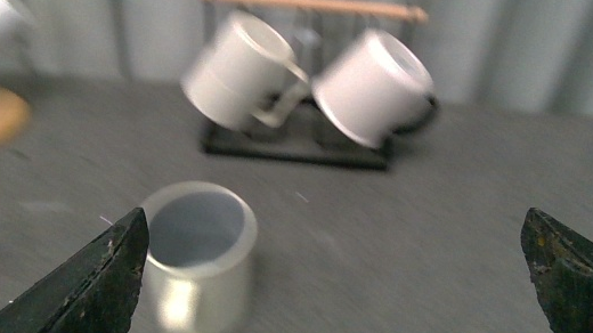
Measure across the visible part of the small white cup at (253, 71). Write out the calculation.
Physical size ≈ 11.6 cm
Edge pixels: (214, 121), (282, 37)
Size in the image = √((282 - 214)² + (121 - 37)²) = 108 px
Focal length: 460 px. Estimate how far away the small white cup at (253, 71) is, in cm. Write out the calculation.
Distance from the camera = focal length × physical size / size in the image = 460 × 11.6 / 108 = 49.4 cm
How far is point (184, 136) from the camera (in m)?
0.566
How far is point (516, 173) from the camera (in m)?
0.549
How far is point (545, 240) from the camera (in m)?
0.091
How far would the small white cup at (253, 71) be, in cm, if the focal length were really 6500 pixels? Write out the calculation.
Distance from the camera = focal length × physical size / size in the image = 6500 × 11.6 / 108 = 698.1 cm
